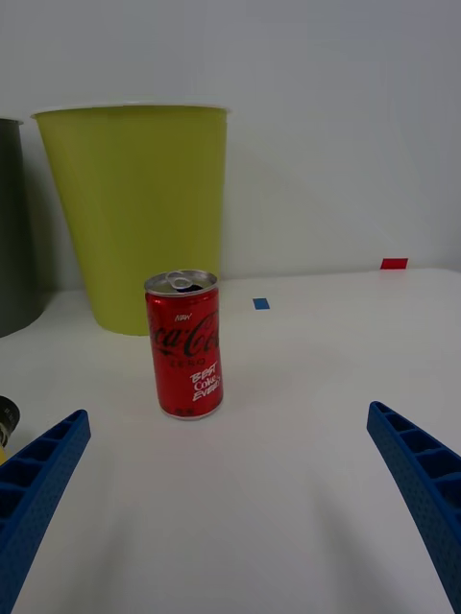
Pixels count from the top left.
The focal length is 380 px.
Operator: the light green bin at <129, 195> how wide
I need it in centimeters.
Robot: About 16.5 cm across.
